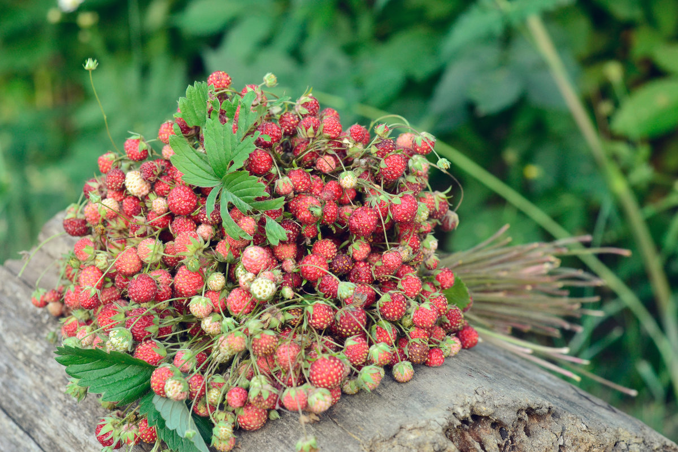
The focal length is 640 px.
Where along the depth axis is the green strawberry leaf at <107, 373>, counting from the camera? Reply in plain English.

Somewhere near 251 mm.

